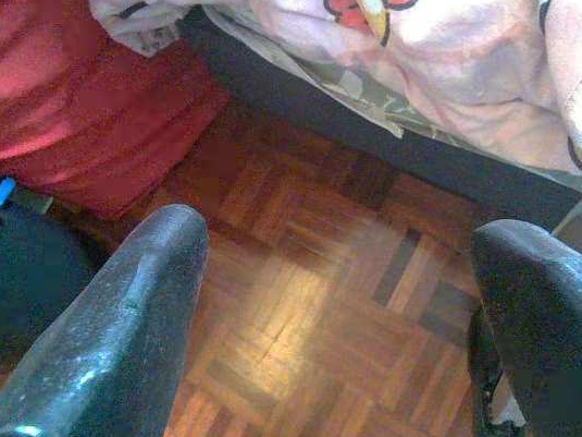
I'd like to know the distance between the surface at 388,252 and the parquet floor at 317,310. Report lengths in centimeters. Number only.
14.4
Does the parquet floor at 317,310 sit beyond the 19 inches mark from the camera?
Yes.
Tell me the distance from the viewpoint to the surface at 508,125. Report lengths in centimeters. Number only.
32.0
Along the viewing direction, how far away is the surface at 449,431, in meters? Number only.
0.598
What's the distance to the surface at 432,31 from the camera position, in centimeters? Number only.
29.0
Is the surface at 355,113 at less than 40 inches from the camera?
Yes.
